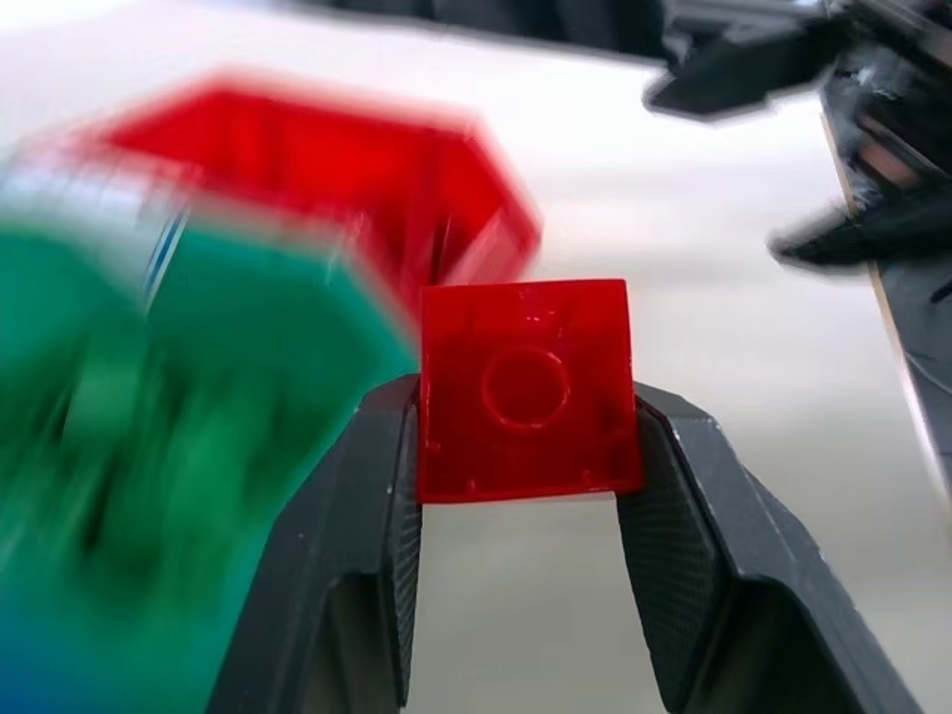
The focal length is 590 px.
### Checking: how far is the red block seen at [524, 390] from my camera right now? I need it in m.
About 0.093 m.

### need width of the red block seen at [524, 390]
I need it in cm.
About 3.3 cm.

